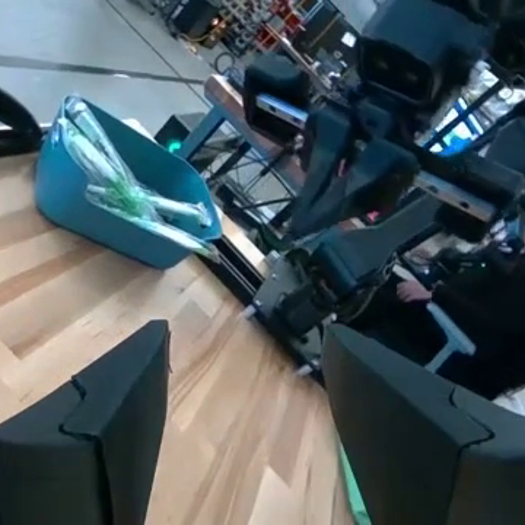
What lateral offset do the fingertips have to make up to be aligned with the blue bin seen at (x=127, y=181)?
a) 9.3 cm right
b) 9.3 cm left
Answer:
b
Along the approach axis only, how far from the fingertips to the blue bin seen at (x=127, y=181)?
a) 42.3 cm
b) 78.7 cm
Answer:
a
